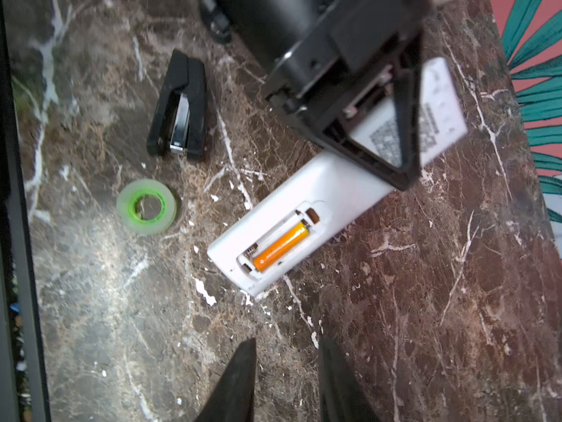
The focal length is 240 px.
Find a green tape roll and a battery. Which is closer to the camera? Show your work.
Green tape roll: pixel (142, 188), depth ≈ 23.2 cm
Battery: pixel (294, 236), depth ≈ 15.8 cm
Depths: 15.8 < 23.2
Closer to the camera: battery
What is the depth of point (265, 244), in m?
0.160
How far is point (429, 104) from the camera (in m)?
0.140
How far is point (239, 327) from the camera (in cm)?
25.1
